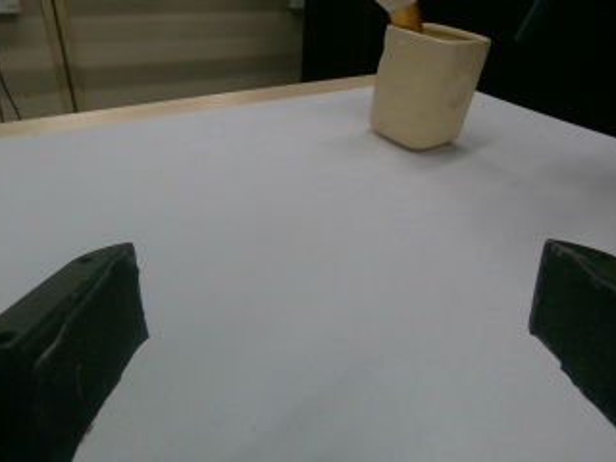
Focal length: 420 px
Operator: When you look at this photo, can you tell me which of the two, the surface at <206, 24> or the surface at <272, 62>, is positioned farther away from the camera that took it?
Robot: the surface at <272, 62>
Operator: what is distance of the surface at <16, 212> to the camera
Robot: about 0.3 m
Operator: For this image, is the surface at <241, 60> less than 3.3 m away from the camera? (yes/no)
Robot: yes
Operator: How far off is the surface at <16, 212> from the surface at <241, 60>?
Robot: about 1.6 m
